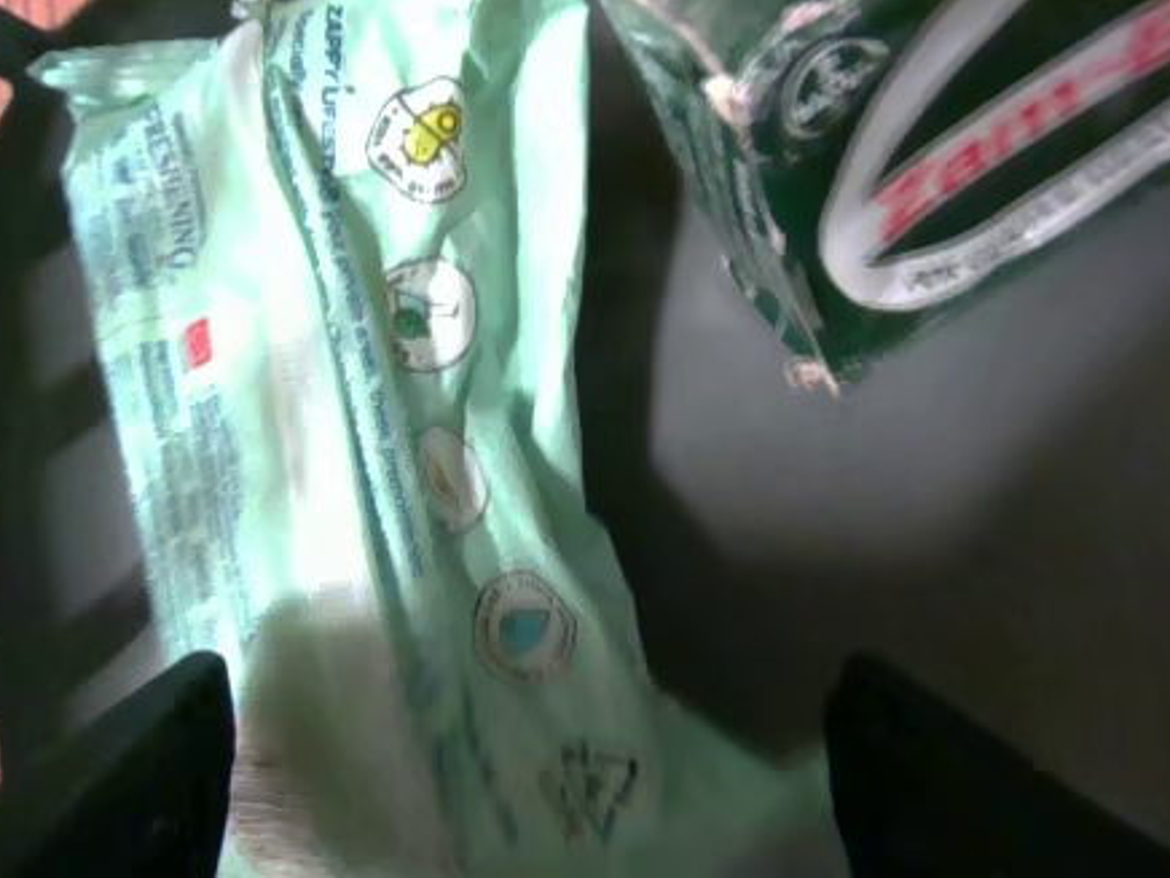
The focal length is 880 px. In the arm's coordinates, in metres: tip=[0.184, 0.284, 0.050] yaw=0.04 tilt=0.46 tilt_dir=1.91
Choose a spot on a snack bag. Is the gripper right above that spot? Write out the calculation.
Snack bag: pixel (323, 165)
Going straight down, the gripper lands at: (516, 704)
Offset right in the image ≈ -0.020 m
Offset up in the image ≈ 0.057 m
Image right, in the arm's axes = (cos(yaw), sin(yaw)) = (cos(0.04), sin(0.04)) = (0.999, 0.040)
Image up, in the arm's axes = (-sin(yaw), cos(yaw)) = (-0.040, 0.999)
Move = offset right × image right + offset up × image up = -0.020 × (0.999, 0.040) + 0.057 × (-0.040, 0.999) = (-0.022, 0.056) m
New position = tip + move = (0.184, 0.284) + (-0.022, 0.056) = (0.162, 0.340) m
Distance to move = √((-0.022)² + 0.056²) = 0.060 m
Lined up (within 0.02 m)? 0.060 ≥ 0.02, so no
